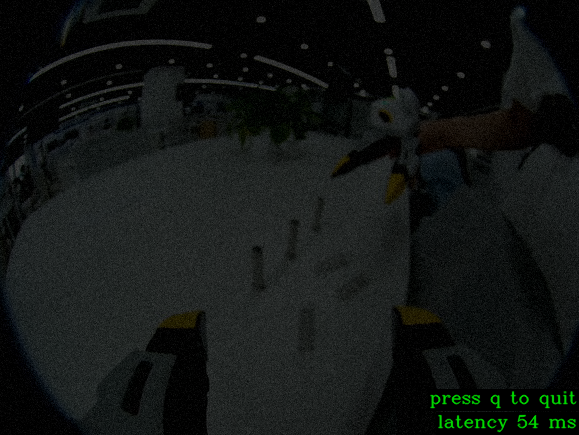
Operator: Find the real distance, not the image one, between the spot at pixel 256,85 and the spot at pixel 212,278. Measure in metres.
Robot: ~6.767m
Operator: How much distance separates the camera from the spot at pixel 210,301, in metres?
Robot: ~0.190m
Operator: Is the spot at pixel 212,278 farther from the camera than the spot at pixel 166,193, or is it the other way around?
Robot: the spot at pixel 166,193
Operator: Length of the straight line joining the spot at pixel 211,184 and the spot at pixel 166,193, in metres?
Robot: ~0.122m
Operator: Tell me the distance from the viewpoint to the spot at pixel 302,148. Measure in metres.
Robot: ~0.965m
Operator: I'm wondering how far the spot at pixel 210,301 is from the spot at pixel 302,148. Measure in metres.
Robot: ~0.911m
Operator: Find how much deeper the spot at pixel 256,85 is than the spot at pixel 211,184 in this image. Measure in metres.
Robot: ~4.757m
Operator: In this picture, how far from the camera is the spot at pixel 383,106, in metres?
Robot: ~0.243m
